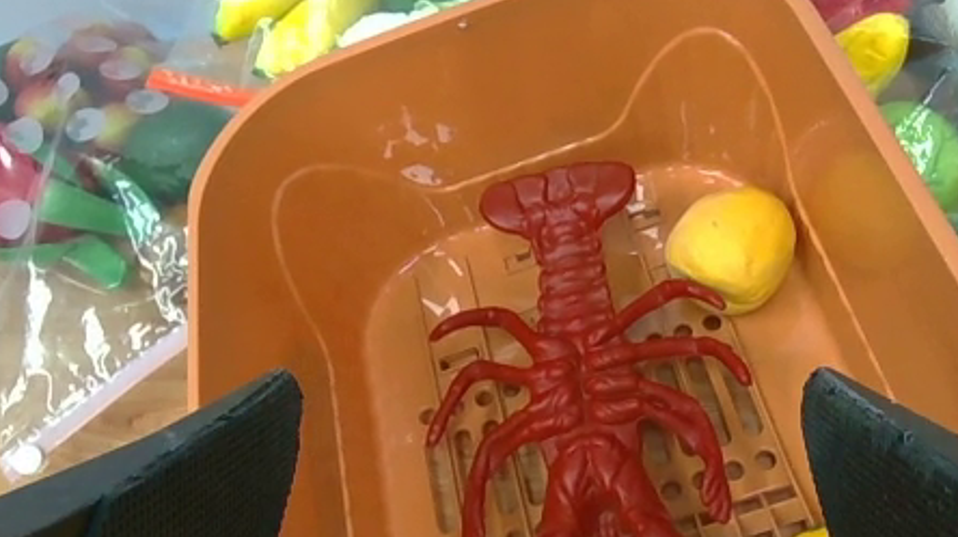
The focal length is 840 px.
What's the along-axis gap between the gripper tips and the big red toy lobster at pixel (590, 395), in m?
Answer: 0.128 m
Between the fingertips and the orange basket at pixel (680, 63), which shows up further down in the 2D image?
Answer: The fingertips
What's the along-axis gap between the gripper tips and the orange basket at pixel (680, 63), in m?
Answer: 0.263 m
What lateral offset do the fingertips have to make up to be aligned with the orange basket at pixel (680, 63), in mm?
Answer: 61 mm right
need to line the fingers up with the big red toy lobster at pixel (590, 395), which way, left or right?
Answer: Right
